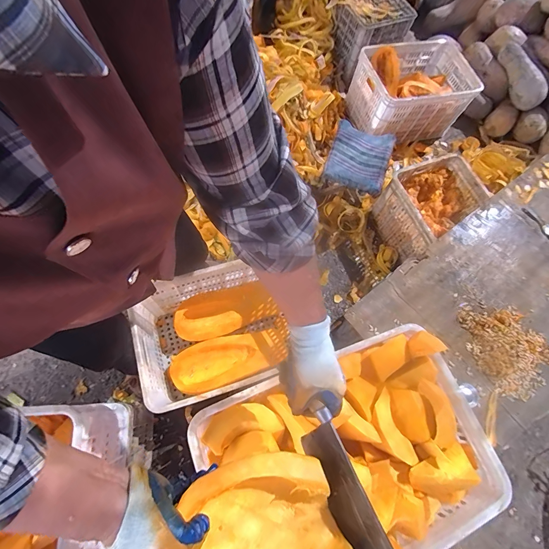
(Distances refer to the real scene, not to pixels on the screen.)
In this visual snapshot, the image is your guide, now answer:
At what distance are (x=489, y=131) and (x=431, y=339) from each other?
5.513 ft

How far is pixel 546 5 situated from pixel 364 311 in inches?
78.02

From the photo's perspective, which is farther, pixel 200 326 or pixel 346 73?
pixel 346 73

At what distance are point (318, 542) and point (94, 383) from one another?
99.4 centimetres

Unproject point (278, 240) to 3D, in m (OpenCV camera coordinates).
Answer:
(0.005, -0.037, 0.338)

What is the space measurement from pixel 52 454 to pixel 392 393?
0.58 m

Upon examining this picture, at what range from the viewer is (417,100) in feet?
4.45

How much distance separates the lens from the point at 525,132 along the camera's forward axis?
1.64m

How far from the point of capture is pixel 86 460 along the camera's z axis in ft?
1.00

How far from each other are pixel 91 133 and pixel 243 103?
113mm

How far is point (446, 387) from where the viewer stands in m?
0.64

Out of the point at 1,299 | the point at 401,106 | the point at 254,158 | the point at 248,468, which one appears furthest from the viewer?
the point at 401,106

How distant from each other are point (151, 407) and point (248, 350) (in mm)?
377

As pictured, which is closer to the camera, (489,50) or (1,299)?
(1,299)

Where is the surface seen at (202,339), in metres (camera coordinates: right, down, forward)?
(-0.258, 0.233, 1.106)

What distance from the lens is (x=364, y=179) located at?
3.877ft

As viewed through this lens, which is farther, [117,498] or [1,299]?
[117,498]

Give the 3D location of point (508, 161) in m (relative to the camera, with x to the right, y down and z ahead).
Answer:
(1.145, -0.550, 1.495)

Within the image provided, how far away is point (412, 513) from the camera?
53.4cm

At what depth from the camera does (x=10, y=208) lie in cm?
14.4

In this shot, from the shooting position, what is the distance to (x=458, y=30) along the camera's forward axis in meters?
1.78

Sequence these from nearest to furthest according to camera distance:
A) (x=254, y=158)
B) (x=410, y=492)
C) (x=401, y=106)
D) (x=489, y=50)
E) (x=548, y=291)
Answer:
(x=254, y=158)
(x=410, y=492)
(x=548, y=291)
(x=401, y=106)
(x=489, y=50)

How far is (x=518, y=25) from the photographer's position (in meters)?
1.59
